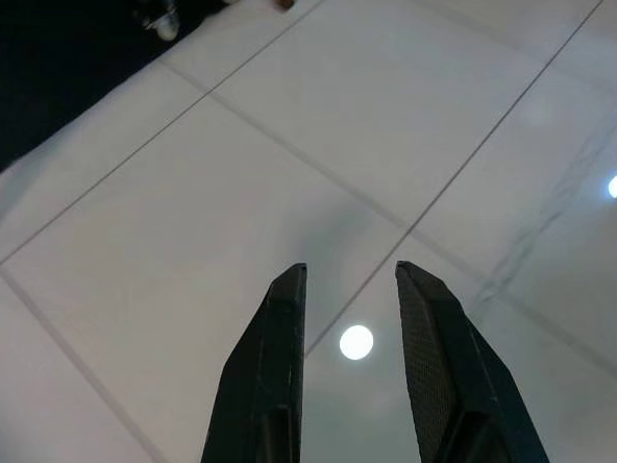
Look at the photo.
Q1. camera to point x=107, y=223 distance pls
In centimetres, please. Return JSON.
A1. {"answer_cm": 78.4}

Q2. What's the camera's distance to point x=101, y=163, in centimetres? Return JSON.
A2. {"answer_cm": 84.4}

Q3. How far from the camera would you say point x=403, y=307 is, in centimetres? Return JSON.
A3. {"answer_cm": 10.5}

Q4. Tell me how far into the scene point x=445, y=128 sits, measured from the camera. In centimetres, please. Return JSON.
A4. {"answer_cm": 81.3}

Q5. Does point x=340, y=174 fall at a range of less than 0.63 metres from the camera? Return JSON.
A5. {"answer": false}

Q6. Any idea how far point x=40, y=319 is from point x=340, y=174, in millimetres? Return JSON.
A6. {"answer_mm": 583}

